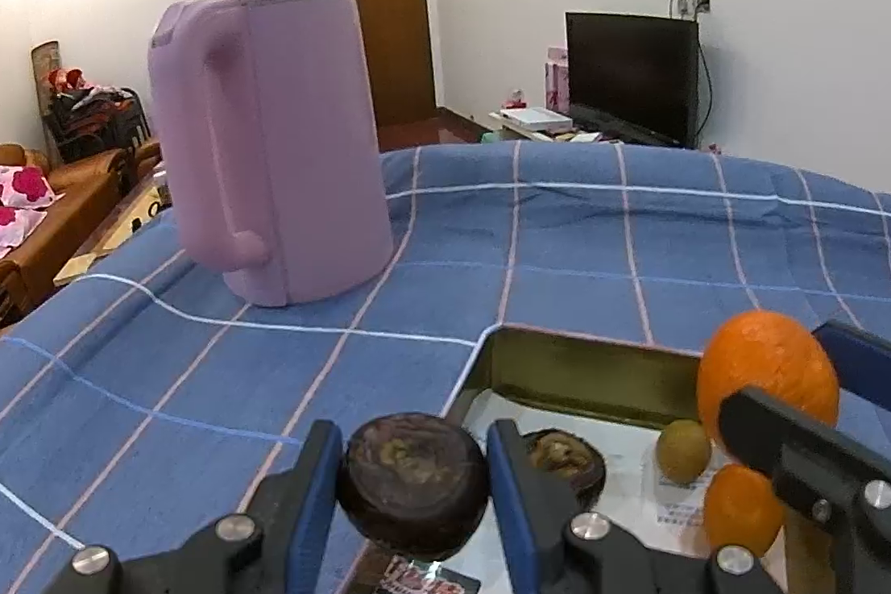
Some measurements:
### A point further along the ray from the large orange located at [742, 509] past the dark brown fruit located at [411, 476] lies on which side of the dark brown fruit located at [411, 476], right or left?
left

### Suppose the TV located at [635, 68] is rotated so it points at the tall pink kettle located at [263, 105]. Does it then point left or right in the camera's view?
left

### When grasped by the same hand, would the tall pink kettle located at [263, 105] stick out less far from the fingers than the dark brown fruit located at [411, 476]?
no

### Would a student be correct in claiming the camera is closer to the TV located at [635, 68] than to the large orange located at [742, 509]?
no

### Is pulling the dark brown fruit located at [411, 476] to the right in the photo a way to move it away from the TV located at [635, 68]?
no

### If a vertical crop line were drawn between the tall pink kettle located at [263, 105] and the large orange located at [742, 509], which side, left or right, should you keep to retain the tall pink kettle located at [263, 105]?
left

